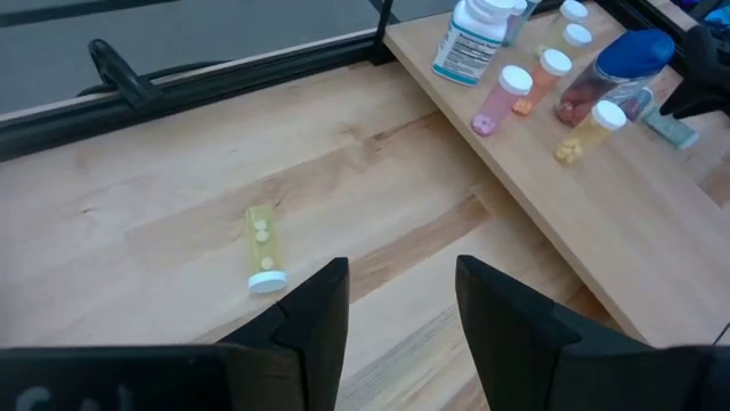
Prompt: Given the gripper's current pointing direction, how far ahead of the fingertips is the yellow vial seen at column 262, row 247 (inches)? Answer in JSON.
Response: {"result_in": 6.5}

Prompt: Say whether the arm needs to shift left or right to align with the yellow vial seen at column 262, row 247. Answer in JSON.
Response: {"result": "left"}

